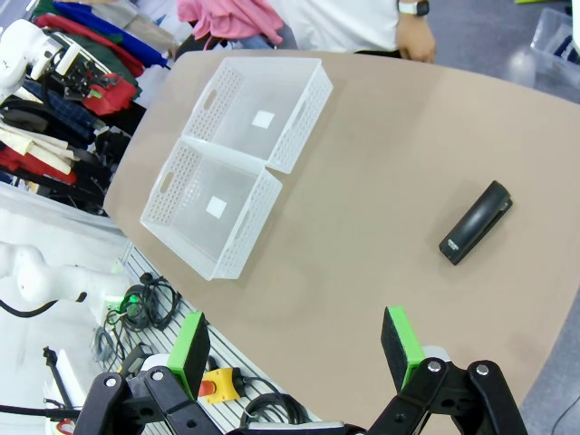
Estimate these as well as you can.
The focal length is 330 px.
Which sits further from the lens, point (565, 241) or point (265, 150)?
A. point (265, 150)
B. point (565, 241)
A
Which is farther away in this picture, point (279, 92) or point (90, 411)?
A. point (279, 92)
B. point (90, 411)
A
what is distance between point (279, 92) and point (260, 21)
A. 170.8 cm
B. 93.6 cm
A
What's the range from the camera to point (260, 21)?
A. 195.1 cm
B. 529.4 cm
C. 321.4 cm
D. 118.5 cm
A
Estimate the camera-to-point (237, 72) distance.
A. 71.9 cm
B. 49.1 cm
A
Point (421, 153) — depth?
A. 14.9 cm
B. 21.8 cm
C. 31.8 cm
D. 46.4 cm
D
